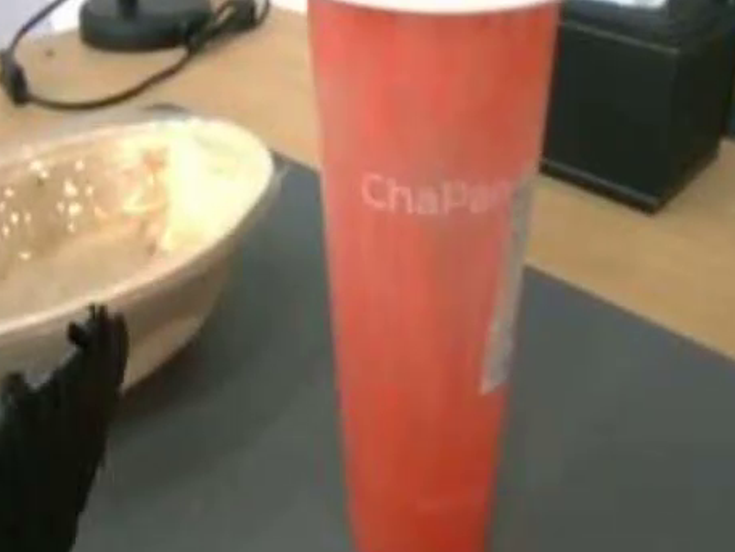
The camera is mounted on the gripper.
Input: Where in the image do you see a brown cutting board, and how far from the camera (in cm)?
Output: Not in view
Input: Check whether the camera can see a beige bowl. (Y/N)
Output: Y
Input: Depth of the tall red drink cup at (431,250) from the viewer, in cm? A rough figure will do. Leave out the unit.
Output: 24
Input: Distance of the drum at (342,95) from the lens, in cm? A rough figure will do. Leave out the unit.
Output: Not in this picture
